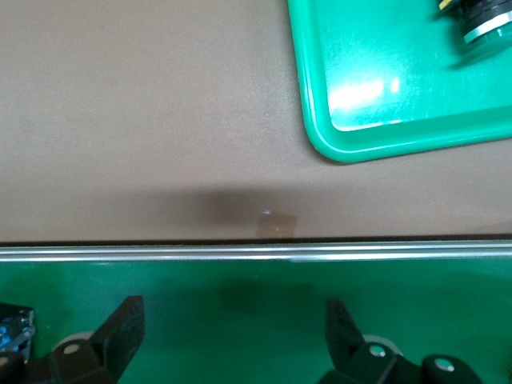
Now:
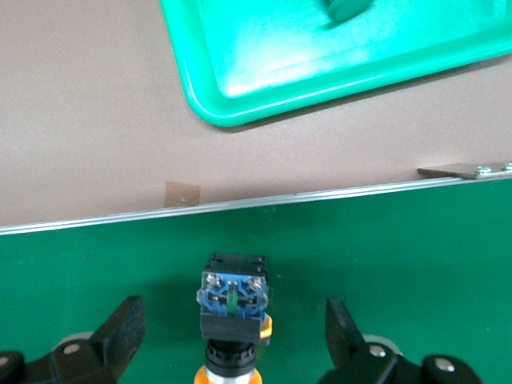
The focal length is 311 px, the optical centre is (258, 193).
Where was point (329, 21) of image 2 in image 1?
[456, 61]
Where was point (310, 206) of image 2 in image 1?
[454, 263]
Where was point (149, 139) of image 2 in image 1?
[250, 164]
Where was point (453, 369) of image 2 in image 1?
on the gripper
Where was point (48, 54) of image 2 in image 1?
[155, 66]
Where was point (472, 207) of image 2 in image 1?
out of view
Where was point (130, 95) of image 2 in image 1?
[236, 116]
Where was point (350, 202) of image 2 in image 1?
[499, 263]
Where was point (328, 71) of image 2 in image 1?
[449, 114]
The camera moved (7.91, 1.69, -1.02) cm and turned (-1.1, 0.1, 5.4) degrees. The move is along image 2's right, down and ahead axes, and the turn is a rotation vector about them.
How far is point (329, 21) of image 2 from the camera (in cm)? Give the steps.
Same point in image 1: (456, 61)
Lens distortion: small
With the camera's turn undone = (456, 61) rotated by (1.1, -0.1, -5.4) degrees = (443, 36)
Parallax in x = 443 - 329 = 114 px
Pixels from centre = 443 - 258 = 185 px
Depth = (focal length * move right - pixels from centre * move ahead) / parallax = (311 * 7.91 - 185 * (-1.02)) / 114 = (2460.01 - (-188.7)) / 114 = 2648.71 / 114 = 23.2 cm
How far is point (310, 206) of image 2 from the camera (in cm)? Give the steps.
Same point in image 1: (454, 263)
Lens distortion: small
With the camera's turn undone = (454, 263) rotated by (1.1, -0.1, -5.4) degrees = (458, 238)
Parallax in x = 458 - 310 = 148 px
Pixels from centre = 458 - 258 = 200 px
Depth = (focal length * move right - pixels from centre * move ahead) / parallax = (311 * 7.91 - 200 * (-1.02)) / 148 = (2460.01 - (-204)) / 148 = 2664.01 / 148 = 18.0 cm
